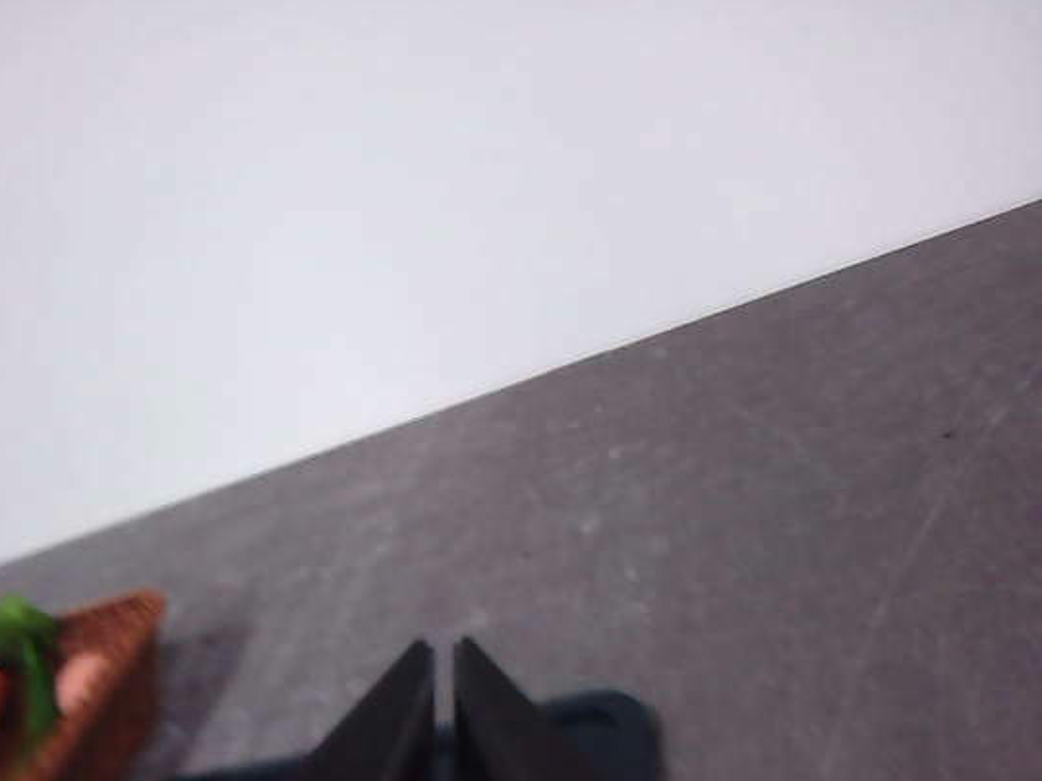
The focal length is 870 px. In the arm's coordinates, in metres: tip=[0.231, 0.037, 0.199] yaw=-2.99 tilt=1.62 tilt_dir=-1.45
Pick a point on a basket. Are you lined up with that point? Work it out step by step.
Basket: pixel (57, 770)
Spot straight below the gripper: below the picture
Error right in the picture ≈ -0.250 m
Error up in the picture ≈ 0.239 m
Picture right, in the arm's axes = (cos(yaw), sin(yaw)) = (cos(-2.99), sin(-2.99)) = (-0.989, -0.151)
Picture up, in the arm's axes = (-sin(yaw), cos(yaw)) = (0.151, -0.989)
Move = error right × picture right + error up × picture up = -0.250 × (-0.989, -0.151) + 0.239 × (0.151, -0.989) = (0.283, -0.199) m
Goal = tip + move = (0.231, 0.037) + (0.283, -0.199) = (0.514, -0.162) m
Length of the move = √(0.283² + (-0.199)²) = 0.346 m
Lined up (within 0.02 m)? 0.346 ≥ 0.02, so no
